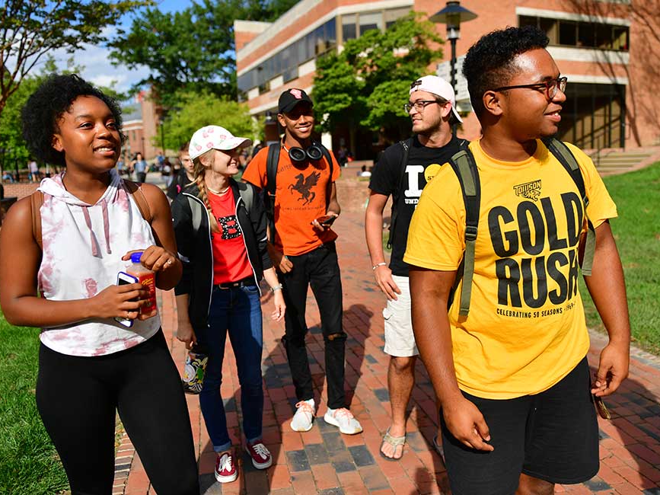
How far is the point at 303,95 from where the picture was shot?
3.90 meters

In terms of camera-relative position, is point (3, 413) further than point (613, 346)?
Yes

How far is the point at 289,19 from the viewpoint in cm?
3622

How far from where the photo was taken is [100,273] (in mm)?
2078

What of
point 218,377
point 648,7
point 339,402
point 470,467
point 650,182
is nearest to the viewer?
point 470,467

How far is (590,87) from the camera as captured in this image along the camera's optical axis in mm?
29196

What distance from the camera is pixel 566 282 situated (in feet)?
6.59

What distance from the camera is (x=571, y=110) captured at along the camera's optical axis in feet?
99.4

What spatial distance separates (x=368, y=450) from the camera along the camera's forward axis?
3604 millimetres

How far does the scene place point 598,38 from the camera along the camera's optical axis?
28.7 m

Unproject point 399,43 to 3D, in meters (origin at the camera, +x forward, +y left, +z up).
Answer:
(23.92, -2.97, 8.76)

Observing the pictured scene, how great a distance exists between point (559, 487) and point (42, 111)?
3.23 m

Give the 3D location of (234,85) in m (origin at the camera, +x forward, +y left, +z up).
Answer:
(56.43, 9.70, 16.36)

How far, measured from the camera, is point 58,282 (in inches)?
79.5

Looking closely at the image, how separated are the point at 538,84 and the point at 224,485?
9.04 feet

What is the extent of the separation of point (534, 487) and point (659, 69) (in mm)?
34374

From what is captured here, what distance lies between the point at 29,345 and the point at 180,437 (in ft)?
15.6

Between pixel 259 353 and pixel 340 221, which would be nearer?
pixel 259 353

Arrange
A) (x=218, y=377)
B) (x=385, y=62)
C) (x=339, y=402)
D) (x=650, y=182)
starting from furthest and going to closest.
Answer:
(x=385, y=62)
(x=650, y=182)
(x=339, y=402)
(x=218, y=377)

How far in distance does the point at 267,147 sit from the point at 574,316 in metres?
2.57

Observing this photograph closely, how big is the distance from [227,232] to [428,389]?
219 centimetres

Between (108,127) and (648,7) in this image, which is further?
(648,7)

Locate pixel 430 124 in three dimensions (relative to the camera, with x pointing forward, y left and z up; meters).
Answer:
(3.33, -0.60, 0.73)
